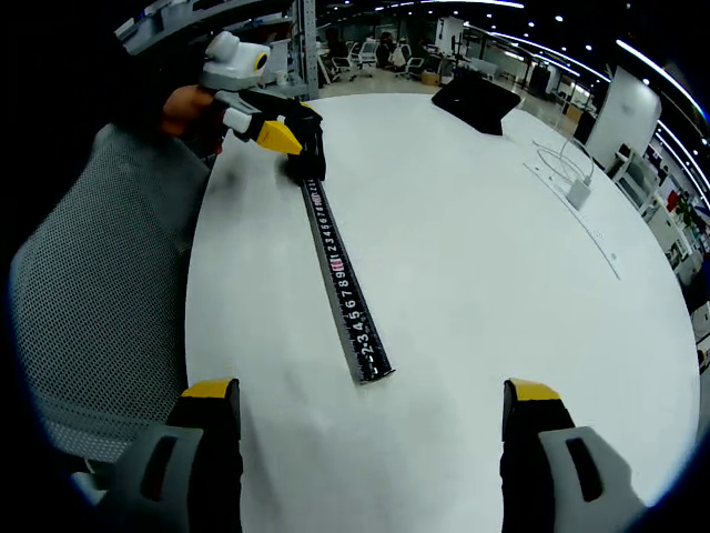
Of the two, the blade at (344, 289) and pixel (346, 113), which one is farther back?
(A) pixel (346, 113)
(B) the blade at (344, 289)
(A) pixel (346, 113)
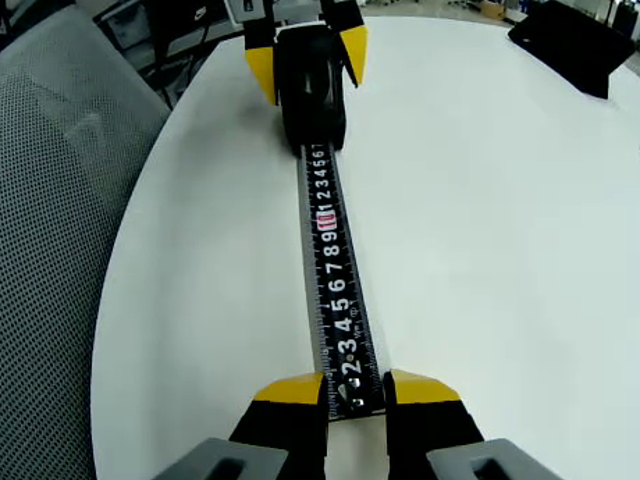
Of the two, pixel (110, 230) and pixel (590, 283), which one is farther back?
(A) pixel (590, 283)
(B) pixel (110, 230)
(B) pixel (110, 230)
